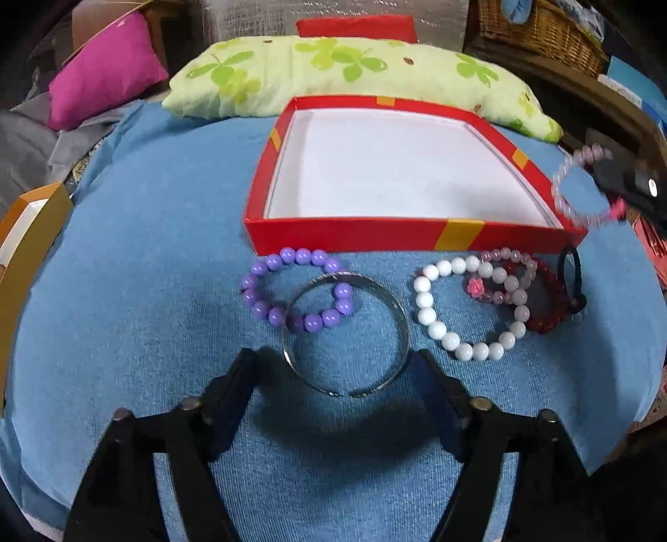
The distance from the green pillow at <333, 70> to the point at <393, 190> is 28.4 cm.
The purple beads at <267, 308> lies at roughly 12.9 cm from the camera.
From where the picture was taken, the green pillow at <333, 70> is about 29.1 cm away.
